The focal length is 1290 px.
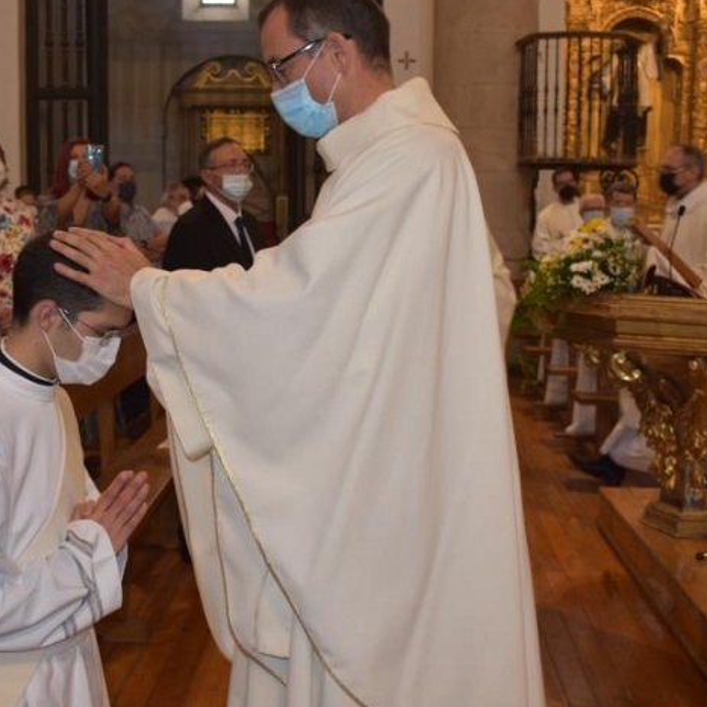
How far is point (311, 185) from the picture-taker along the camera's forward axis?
14.0 m

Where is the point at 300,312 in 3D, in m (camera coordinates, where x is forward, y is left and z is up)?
(2.58, 0.11, 0.08)

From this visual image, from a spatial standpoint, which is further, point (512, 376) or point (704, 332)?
point (512, 376)

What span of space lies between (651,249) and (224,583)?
451cm

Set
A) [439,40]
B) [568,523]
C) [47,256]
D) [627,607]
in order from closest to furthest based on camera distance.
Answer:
[47,256] < [627,607] < [568,523] < [439,40]

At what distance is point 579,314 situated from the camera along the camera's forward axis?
5.83 meters

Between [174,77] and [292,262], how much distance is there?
50.9 feet

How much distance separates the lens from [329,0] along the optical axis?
2.81 m

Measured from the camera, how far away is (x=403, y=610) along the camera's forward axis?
2.62 m

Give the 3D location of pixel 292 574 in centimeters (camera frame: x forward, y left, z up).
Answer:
(260, 12, -44)

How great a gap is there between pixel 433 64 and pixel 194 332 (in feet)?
29.3

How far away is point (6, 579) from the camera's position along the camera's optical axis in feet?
7.49

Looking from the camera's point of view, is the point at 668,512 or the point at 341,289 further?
the point at 668,512

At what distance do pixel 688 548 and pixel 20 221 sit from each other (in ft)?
10.7

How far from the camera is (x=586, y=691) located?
4446mm

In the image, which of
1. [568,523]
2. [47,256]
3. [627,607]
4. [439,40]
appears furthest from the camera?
[439,40]

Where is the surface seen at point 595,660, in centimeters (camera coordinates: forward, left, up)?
(474, -88, -112)

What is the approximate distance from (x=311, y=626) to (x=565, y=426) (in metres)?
7.48

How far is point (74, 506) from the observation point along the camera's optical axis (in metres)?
2.52

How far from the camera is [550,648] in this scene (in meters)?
4.88

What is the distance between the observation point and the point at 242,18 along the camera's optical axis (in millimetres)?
17717

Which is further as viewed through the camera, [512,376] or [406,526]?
[512,376]

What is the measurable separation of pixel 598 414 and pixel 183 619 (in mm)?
4088
